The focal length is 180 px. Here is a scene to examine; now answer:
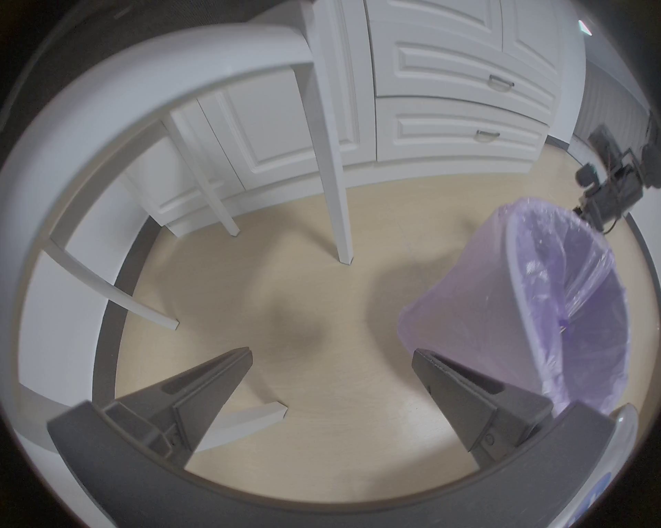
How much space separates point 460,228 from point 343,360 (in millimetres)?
430

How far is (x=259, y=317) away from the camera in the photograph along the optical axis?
14.38 inches

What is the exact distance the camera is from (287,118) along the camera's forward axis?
34.7 centimetres

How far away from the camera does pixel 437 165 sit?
496 millimetres

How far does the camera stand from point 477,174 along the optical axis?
1.679 ft

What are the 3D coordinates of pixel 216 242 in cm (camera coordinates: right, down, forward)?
(-37.4, -7.4, 52.7)

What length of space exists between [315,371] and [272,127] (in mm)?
543

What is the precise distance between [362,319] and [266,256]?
0.944 feet

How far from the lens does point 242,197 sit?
519 millimetres

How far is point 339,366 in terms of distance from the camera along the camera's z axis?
0.289 metres

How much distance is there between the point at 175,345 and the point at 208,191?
413 millimetres

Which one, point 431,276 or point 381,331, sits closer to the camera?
point 381,331

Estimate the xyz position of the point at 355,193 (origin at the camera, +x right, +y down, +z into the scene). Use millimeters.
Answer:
(82, -225, 535)

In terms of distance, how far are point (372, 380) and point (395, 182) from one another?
0.564 metres

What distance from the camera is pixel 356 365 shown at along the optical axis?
11.23 inches

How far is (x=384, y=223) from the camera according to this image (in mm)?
448

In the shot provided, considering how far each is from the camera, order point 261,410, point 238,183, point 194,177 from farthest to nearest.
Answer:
1. point 238,183
2. point 194,177
3. point 261,410

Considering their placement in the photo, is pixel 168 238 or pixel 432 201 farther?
pixel 168 238

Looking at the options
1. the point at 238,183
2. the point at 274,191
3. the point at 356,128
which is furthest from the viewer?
the point at 274,191

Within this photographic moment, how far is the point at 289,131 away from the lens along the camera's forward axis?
0.374 m

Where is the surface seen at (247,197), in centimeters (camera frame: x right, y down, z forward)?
(-26.4, -21.6, 52.4)

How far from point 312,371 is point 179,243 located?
0.693 m

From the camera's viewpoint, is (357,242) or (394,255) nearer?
(394,255)
